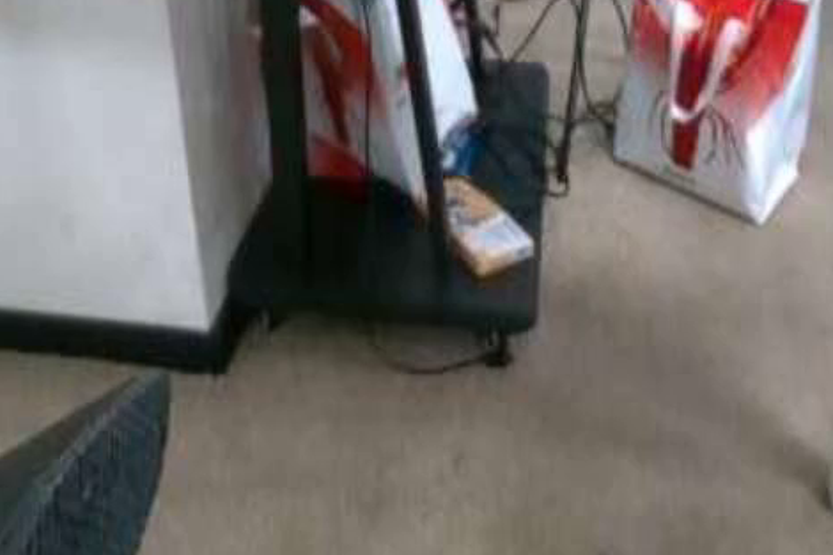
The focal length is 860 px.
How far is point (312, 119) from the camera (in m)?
1.303
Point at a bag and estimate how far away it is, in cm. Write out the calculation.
Position in the image: (718, 87)
Edges: (627, 62), (813, 90)
Apparent size = √((813 − 627)² + (90 − 62)²) = 188 px
True size ≈ 31.0 cm
Distance = focal length × true size ÷ apparent size = 860 × 31.0 ÷ 188 = 141.8 cm
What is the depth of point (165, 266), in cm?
108.3
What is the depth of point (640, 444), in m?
1.077
